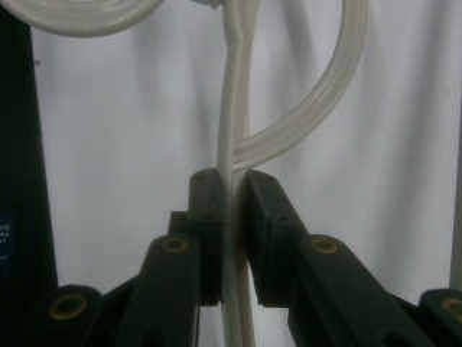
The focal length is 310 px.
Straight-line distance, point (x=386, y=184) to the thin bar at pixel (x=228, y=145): 93 mm.
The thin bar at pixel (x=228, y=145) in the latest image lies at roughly 94 mm from the camera.
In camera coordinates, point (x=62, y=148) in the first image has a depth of 152 mm.
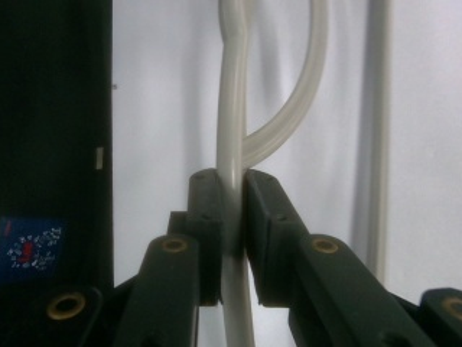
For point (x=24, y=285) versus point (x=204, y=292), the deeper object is point (x=24, y=285).
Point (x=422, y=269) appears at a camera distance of 159 mm.
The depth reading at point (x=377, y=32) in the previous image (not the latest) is 159 mm.
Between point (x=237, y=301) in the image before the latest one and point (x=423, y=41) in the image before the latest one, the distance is 152 mm.
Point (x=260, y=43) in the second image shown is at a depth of 181 mm.
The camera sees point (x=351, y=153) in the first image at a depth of 153 mm.
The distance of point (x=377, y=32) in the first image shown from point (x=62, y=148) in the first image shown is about 166 mm.
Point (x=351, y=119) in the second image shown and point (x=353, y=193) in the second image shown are 39 mm apart.
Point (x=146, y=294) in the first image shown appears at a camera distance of 51 mm.
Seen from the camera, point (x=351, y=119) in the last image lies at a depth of 173 mm.
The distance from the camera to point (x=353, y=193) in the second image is 166 mm.
